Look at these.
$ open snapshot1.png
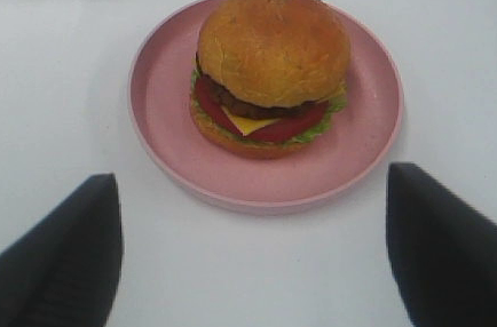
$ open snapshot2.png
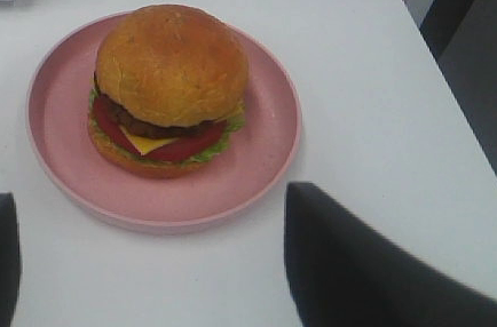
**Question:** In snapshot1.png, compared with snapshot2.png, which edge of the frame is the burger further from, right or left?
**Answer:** Left

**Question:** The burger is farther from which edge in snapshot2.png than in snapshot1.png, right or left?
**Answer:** Right

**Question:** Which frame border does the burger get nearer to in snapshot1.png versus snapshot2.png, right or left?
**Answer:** Right

